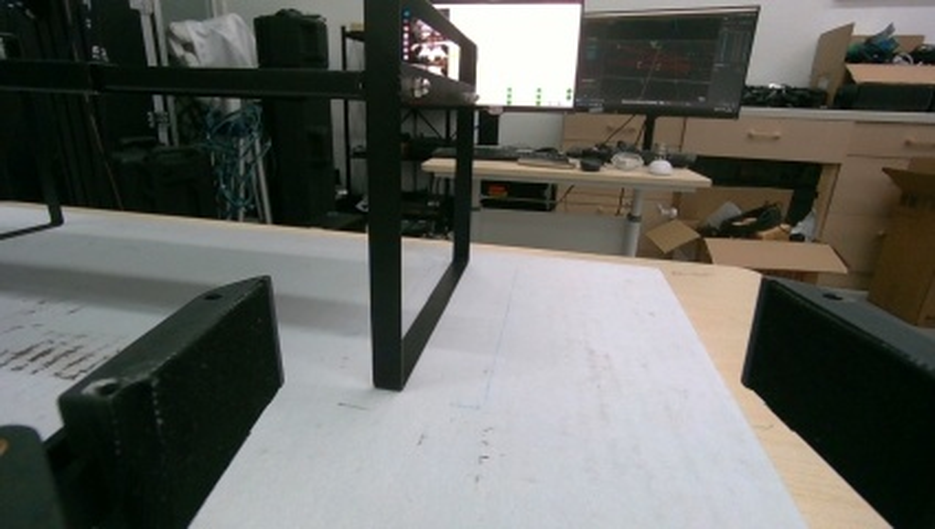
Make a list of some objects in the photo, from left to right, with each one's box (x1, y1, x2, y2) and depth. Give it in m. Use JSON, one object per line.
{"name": "black metal frame", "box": [0, 0, 476, 390], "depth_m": 0.190}
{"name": "wooden desk", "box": [0, 209, 884, 529], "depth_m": 0.227}
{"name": "black storage case", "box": [112, 139, 218, 218], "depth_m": 1.781}
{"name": "black storage case", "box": [254, 9, 337, 227], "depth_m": 2.403}
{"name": "computer monitor", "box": [408, 0, 582, 112], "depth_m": 1.562}
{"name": "wooden desk", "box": [421, 159, 710, 256], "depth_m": 1.266}
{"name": "black keyboard", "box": [432, 145, 520, 161], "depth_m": 1.558}
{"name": "black keyboard", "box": [516, 152, 576, 170], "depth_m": 1.462}
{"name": "wooden drawer cabinet", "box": [562, 115, 686, 150], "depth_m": 2.356}
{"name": "computer monitor", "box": [573, 7, 759, 119], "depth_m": 1.535}
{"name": "cardboard box", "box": [646, 187, 847, 282], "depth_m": 2.064}
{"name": "wooden drawer cabinet", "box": [684, 117, 853, 163], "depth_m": 2.183}
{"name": "cardboard box", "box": [812, 24, 935, 106], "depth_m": 2.245}
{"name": "black storage case", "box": [836, 84, 935, 112], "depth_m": 2.089}
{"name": "wooden drawer cabinet", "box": [849, 123, 935, 159], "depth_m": 2.053}
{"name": "cardboard box", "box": [869, 159, 935, 328], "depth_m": 1.985}

